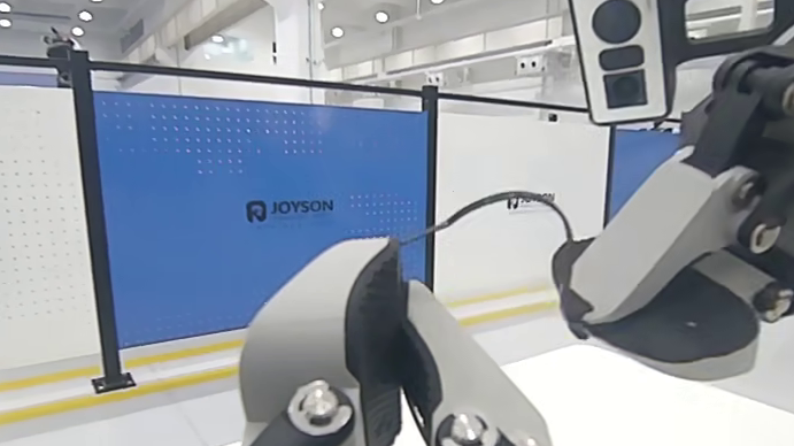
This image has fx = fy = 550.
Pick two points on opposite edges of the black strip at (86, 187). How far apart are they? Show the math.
Real size ≈ 115.4 cm
Opposite edges: (67, 49), (114, 390)
Size in the image = √((114 − 67)² + (390 − 49)²) = 344 px
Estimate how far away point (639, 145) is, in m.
3.446
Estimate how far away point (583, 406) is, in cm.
59.1
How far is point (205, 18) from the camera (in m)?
6.126
